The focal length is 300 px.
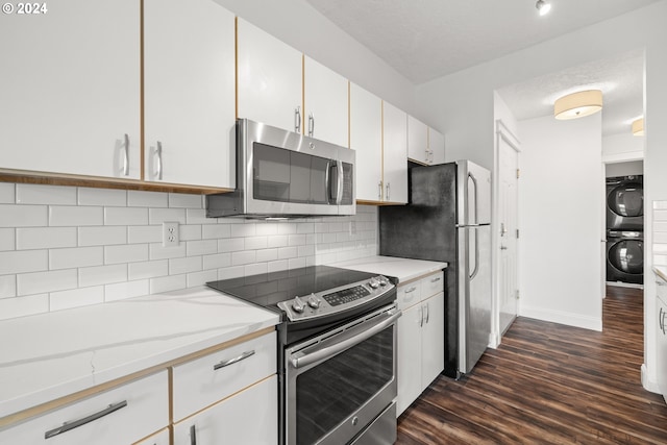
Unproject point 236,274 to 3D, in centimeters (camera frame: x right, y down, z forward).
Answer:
(-56, 30, 172)

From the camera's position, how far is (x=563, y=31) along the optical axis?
2.51m

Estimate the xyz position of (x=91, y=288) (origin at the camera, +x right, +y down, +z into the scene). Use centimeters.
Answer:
(-99, 27, 122)

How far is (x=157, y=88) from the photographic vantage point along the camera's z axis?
1119 mm

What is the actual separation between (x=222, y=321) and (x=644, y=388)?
3096 mm

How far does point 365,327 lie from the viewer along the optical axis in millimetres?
1449

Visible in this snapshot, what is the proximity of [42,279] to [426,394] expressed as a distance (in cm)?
233

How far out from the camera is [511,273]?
12.0 ft

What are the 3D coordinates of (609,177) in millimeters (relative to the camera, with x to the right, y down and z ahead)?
(5196, -845, 5605)

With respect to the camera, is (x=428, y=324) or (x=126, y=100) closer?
(x=126, y=100)

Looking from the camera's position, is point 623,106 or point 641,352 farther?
point 623,106

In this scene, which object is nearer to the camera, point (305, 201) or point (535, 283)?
point (305, 201)

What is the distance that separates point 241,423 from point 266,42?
1639 millimetres

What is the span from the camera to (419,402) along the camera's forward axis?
2.09 meters

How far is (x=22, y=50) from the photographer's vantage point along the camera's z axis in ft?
2.80

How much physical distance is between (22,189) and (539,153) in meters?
4.68

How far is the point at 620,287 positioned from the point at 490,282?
181 inches

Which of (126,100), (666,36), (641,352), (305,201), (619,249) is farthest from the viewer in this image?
(619,249)

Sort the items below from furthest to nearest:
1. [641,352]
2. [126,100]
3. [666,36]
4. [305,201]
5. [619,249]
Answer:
[619,249], [641,352], [666,36], [305,201], [126,100]

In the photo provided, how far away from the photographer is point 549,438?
1741 mm

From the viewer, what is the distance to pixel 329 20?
2.38 metres

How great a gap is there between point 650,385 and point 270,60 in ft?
11.1

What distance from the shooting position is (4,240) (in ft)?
3.44
